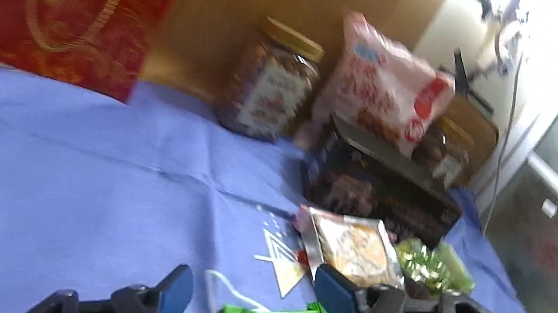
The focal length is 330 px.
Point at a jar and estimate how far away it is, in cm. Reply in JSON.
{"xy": [273, 90], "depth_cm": 41.5}
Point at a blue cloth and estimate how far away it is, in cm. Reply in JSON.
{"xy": [51, 178], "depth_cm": 20.7}
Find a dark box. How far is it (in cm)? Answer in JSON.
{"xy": [384, 191], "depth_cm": 37.0}
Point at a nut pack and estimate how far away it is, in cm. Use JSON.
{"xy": [353, 249], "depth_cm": 28.9}
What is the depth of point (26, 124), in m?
0.229
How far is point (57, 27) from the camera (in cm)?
27.6
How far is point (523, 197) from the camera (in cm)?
62.2
